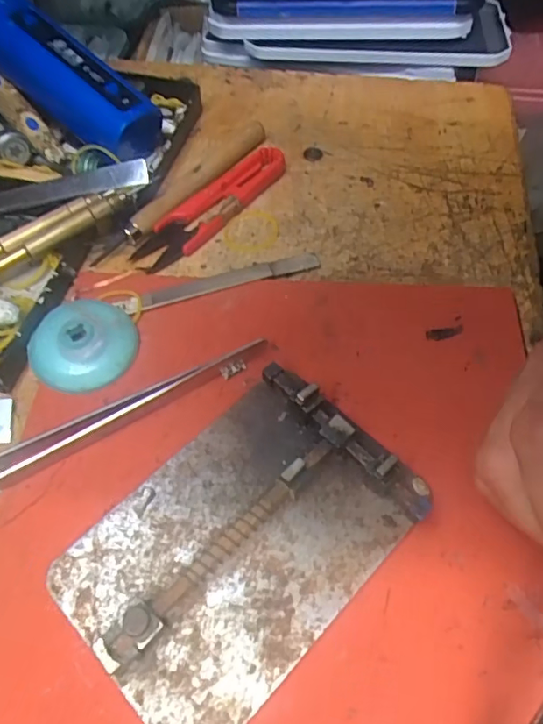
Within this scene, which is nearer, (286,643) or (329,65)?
(286,643)

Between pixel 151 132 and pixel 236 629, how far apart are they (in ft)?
0.837

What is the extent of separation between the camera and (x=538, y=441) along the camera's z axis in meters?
0.143

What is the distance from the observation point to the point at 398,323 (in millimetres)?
239

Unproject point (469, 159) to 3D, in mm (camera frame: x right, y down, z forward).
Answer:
(111, -114, 302)

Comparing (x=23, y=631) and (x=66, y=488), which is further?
(x=66, y=488)

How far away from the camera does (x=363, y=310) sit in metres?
0.243

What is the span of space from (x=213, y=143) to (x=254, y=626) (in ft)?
0.838

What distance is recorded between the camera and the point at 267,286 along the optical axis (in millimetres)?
251

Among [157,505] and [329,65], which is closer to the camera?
[157,505]

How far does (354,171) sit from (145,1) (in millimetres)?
411

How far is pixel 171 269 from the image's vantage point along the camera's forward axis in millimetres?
263

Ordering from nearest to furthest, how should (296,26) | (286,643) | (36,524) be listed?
(286,643) < (36,524) < (296,26)

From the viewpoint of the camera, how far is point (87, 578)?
18.1 cm

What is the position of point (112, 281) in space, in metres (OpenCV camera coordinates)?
(-0.075, -0.038, 0.253)

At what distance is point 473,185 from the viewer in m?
0.291

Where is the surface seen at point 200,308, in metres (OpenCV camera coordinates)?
(-0.032, -0.024, 0.245)

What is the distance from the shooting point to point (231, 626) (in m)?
0.174

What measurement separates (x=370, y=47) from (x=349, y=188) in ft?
0.411

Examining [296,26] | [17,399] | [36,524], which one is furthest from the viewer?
[296,26]

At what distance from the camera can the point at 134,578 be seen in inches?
7.14

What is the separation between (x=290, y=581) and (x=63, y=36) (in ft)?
0.919

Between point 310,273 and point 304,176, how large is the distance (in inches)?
2.77
